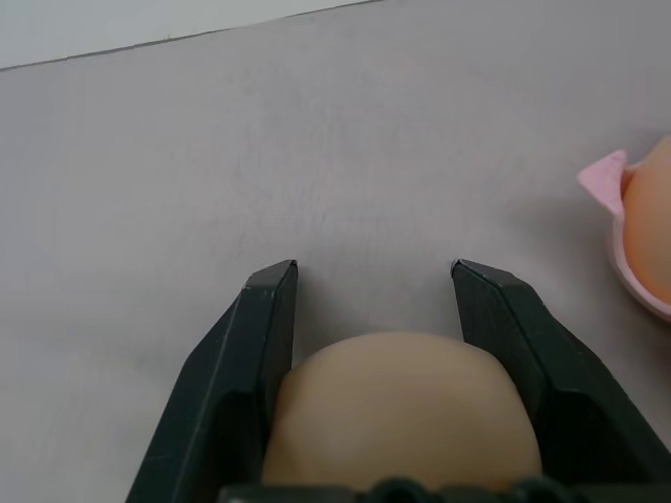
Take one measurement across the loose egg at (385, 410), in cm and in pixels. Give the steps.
Real span ≈ 3.9 cm
Edge pixels: (276, 412), (524, 409)
Apparent span = √((524 − 276)² + (412 − 409)²) = 248 px
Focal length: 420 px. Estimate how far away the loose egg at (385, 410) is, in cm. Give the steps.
Depth = focal length × real span / apparent span = 420 × 3.9 / 248 = 6.6 cm
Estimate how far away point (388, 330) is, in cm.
10.0
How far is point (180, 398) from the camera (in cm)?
6.0
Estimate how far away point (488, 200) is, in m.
0.115
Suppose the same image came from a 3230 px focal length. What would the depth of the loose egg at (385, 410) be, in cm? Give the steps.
Depth = focal length × real span / apparent span = 3230 × 3.9 / 248 = 50.8 cm
